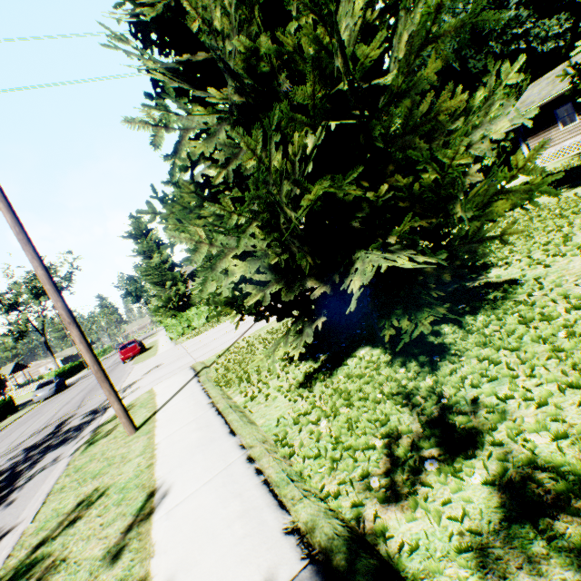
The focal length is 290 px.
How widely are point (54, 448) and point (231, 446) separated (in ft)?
25.9

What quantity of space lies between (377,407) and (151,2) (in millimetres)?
5708

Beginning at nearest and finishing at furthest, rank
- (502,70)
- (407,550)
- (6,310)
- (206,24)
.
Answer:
(407,550), (206,24), (502,70), (6,310)

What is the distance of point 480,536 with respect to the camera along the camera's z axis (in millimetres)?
1773

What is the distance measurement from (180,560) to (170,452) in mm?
2299

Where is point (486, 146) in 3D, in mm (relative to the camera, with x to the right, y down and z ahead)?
(2627, -1932, 3900)

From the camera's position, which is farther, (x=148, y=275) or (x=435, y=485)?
(x=148, y=275)

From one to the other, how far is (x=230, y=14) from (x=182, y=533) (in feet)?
16.8

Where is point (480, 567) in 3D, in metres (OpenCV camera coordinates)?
(1.07, 1.56, 1.64)

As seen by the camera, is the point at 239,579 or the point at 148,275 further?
the point at 148,275

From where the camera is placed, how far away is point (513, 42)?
31422 millimetres

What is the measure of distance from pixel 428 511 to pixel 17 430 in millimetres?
21957

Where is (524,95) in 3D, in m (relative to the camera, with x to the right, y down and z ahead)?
(19.88, -16.56, 24.70)

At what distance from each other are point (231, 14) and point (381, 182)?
2.19 metres

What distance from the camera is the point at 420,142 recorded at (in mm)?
2975

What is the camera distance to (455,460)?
233 centimetres

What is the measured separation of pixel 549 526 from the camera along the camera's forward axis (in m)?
1.67

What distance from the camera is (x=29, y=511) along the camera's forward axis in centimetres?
517

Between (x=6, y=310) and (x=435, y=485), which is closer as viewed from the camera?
(x=435, y=485)

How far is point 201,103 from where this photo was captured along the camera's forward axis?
4.38 m

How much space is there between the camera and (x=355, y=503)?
2.32m

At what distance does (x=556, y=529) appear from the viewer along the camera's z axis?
1.62 meters

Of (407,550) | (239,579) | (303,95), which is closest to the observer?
(407,550)
